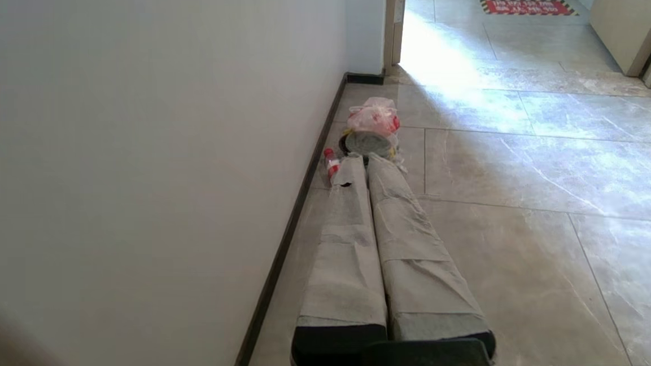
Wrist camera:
nearer to lens (the spot at 267,123 / the spot at 593,140): The spot at 267,123.
farther from camera (the spot at 169,303 vs the spot at 608,78): The spot at 608,78.
lens-to-spot at 376,117 distance: 4.2 feet.
true distance the spot at 486,35 to the spot at 169,303: 7.5 feet.
less depth (the spot at 486,35 vs the spot at 649,234): The spot at 649,234.
point-to-point distance the spot at 376,117–the spot at 267,123: 2.0 feet.
straight-line distance the spot at 649,234 to the spot at 608,78: 3.4 feet.
